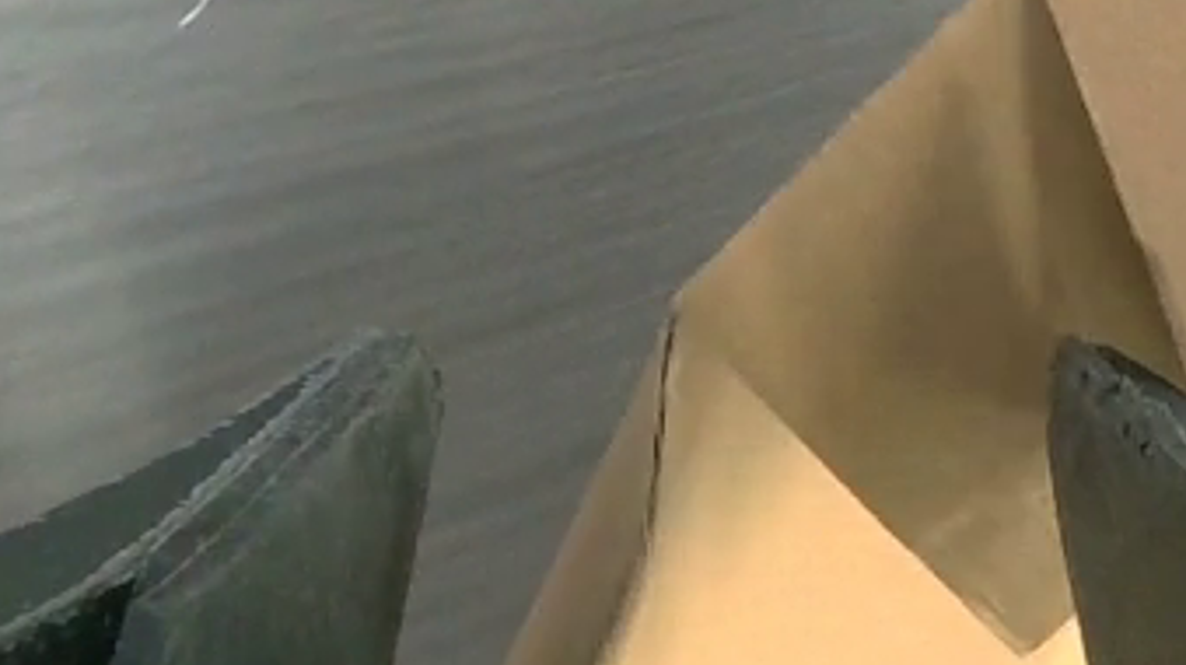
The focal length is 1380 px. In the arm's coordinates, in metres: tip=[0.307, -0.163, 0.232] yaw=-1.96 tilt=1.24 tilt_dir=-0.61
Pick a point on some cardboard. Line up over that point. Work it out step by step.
Cardboard: pixel (1166, 155)
Going straight down, the gripper lands at: (245, 505)
Error right in the picture: about 0.033 m
Error up in the picture: about 0.021 m
Picture right, in the arm's axes = (cos(yaw), sin(yaw)) = (cos(-1.96), sin(-1.96)) = (-0.379, -0.925)
Picture up, in the arm's axes = (-sin(yaw), cos(yaw)) = (0.925, -0.379)
Move = error right * picture right + error up * picture up = 0.033 * (-0.379, -0.925) + 0.021 * (0.925, -0.379) = (0.007, -0.038) m
Target = tip + move = (0.307, -0.163) + (0.007, -0.038) = (0.314, -0.201) m
Length of the move = sqrt(0.007^2 + (-0.038)^2) = 0.039 m
Lined up before moving (within 0.02 m)? 0.039 >= 0.02, so no
